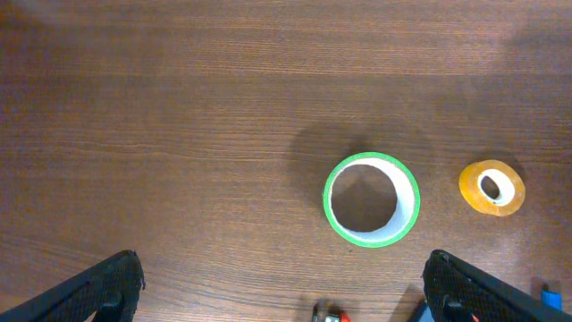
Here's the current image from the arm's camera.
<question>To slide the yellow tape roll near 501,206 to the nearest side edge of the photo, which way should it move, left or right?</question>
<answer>Right</answer>
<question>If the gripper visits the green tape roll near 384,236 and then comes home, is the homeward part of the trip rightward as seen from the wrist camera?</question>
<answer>No</answer>
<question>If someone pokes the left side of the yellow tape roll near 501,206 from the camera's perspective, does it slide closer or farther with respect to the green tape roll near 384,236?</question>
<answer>Farther</answer>
